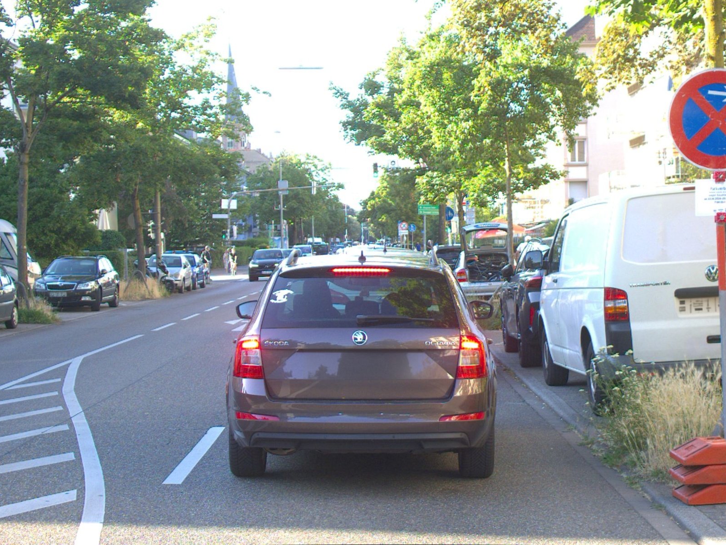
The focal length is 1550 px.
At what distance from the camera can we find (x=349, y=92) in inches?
2412

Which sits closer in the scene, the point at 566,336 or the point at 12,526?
the point at 12,526

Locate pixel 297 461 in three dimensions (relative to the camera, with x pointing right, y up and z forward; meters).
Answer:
(-0.39, -1.13, 9.41)

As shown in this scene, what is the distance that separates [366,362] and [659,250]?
4461 mm

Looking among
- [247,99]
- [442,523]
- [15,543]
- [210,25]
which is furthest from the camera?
[210,25]

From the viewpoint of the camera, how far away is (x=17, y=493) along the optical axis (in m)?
9.71

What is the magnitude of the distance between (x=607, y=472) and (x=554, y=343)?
615 centimetres

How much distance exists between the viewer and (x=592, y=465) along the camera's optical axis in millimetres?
11160

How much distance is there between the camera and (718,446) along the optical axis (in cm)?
984

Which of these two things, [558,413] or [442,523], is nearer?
[442,523]

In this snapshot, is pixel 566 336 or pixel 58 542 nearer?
pixel 58 542

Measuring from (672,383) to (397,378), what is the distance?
4.02 meters

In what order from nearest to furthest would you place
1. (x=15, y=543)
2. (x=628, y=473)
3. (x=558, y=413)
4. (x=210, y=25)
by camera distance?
(x=15, y=543), (x=628, y=473), (x=558, y=413), (x=210, y=25)

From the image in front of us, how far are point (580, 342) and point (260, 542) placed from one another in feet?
23.5

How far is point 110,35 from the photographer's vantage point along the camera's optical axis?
33.2m

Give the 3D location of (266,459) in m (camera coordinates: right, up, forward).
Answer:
(-0.61, -1.18, 9.86)

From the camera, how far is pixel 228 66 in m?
50.8

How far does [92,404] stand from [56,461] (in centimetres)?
409

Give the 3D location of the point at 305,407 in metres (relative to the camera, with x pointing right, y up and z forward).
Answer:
(-0.34, -0.79, 9.19)

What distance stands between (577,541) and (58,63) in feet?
84.9

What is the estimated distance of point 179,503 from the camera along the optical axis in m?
9.33

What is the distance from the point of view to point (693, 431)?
10.1 meters

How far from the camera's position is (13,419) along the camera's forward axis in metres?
14.1
